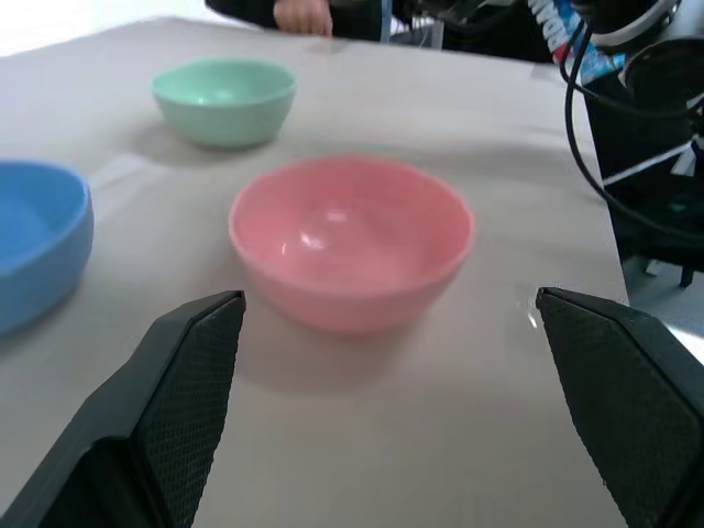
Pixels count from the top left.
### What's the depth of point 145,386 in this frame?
The camera is 0.062 m from point 145,386.

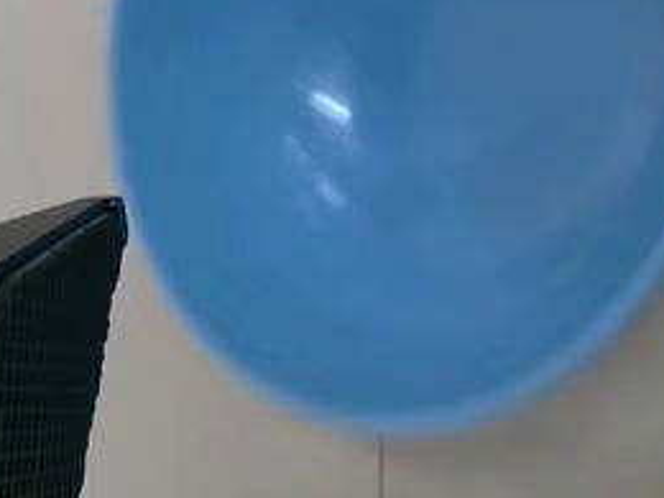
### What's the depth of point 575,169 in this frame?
The camera is 0.198 m from point 575,169.

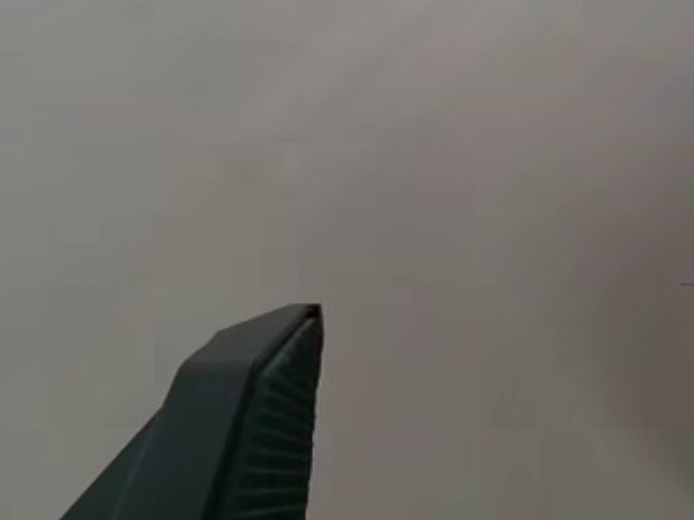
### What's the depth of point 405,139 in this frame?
The camera is 0.282 m from point 405,139.

